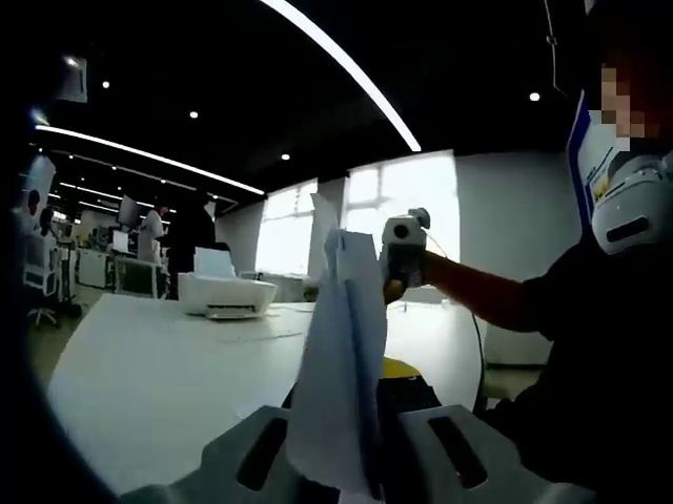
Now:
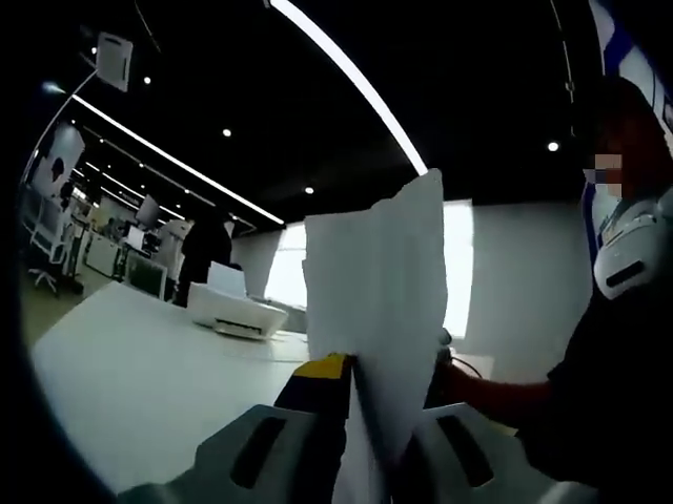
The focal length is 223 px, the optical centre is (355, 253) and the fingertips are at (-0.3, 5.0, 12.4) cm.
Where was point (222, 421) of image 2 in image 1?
[226, 414]
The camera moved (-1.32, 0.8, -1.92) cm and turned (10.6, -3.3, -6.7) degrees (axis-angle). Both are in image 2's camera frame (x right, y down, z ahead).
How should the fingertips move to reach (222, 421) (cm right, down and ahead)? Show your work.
Match in image 1: (226, 414)
Lens distortion: too large to triangulate
Depth ≈ 19.0 cm
Right of the camera ≈ -17.7 cm
Down from the camera ≈ 22.5 cm
Offset = (right, down, depth) - fingertips = (-17.7, 22.5, 19.0) - (-0.3, 5.0, 12.4) = (-17.4, 17.5, 6.6) cm
Between the fingers? no
